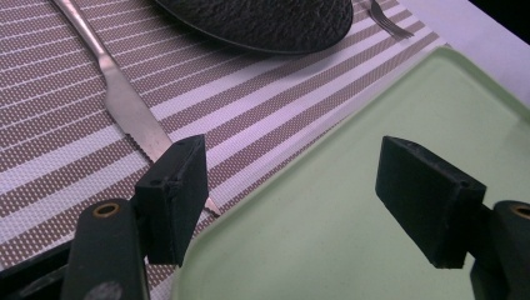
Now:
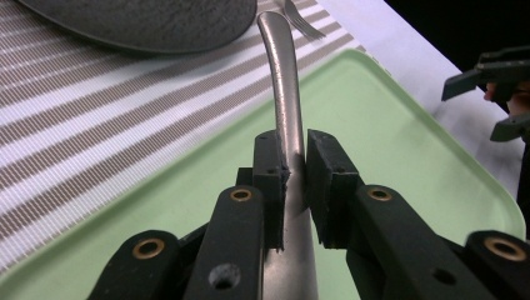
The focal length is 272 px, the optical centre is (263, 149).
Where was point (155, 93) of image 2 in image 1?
[272, 90]
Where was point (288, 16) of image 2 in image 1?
[374, 18]
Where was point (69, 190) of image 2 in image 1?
[218, 174]
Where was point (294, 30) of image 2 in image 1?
[382, 30]
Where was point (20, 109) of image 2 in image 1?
[173, 104]
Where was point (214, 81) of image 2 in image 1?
[319, 80]
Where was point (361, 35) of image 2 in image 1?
[447, 33]
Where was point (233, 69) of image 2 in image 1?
[333, 68]
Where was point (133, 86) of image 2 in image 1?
[253, 85]
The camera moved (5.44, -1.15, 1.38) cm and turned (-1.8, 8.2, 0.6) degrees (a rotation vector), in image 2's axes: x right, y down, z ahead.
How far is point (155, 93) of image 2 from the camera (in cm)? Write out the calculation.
In image 1: (272, 90)
Lens distortion: small
Corrected for the turn = (272, 90) rotated by (1.8, -8.2, -0.6) degrees = (232, 81)
Disparity in x = 232 - 155 = 77 px
Pixels from centre = 232 - 263 = -31 px
Depth = (focal length × move right - pixels from centre × move ahead) / disparity = (272 × 5.44 - (-31) × 1.38) / 77 = (1479.68 - (-42.78)) / 77 = 1522.46 / 77 = 19.8 cm
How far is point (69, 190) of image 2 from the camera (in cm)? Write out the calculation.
In image 1: (218, 174)
Lens distortion: small
Corrected for the turn = (218, 174) rotated by (1.8, -8.2, -0.6) degrees = (177, 167)
Disparity in x = 177 - 69 = 108 px
Pixels from centre = 177 - 263 = -86 px
Depth = (focal length × move right - pixels from centre × move ahead) / disparity = (272 × 5.44 - (-86) × 1.38) / 108 = (1479.68 - (-118.68)) / 108 = 1598.36 / 108 = 14.8 cm
